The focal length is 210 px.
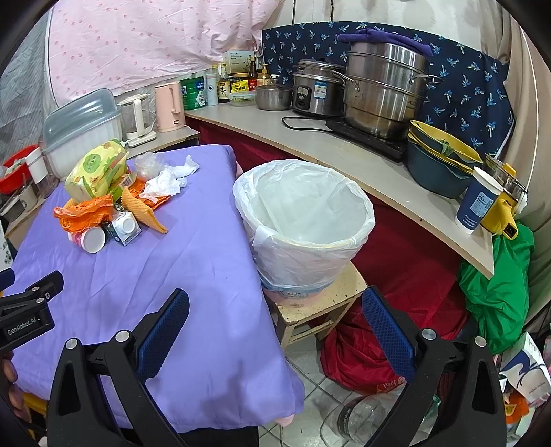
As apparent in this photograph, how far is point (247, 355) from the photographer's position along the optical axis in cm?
21.8

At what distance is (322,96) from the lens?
0.724 meters

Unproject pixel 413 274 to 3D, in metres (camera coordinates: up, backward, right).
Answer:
(-0.124, -0.510, 0.388)

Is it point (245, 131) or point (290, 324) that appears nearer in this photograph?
point (290, 324)

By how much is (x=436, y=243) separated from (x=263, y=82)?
3.852 ft

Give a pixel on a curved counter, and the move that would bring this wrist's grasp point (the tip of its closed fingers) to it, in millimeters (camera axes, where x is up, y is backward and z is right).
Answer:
(344, 151), offset (261, -425, 191)

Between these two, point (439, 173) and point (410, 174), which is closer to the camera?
point (439, 173)

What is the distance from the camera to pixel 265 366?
211 mm

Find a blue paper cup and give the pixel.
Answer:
(477, 199)

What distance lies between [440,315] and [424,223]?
1.073ft

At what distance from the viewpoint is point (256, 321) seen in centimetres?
25.2

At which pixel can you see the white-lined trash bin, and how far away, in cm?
(303, 220), 55.4 cm

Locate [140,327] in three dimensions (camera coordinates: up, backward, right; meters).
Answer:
(-0.041, -0.070, -0.058)

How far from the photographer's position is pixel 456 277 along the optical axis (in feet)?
1.309

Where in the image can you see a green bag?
(499, 282)

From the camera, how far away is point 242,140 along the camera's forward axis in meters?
0.775

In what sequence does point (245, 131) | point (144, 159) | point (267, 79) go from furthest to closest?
point (267, 79) > point (245, 131) > point (144, 159)

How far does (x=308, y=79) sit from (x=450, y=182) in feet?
2.141

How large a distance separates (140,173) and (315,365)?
969mm

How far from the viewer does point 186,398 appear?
0.551 ft

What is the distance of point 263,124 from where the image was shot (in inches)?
27.85
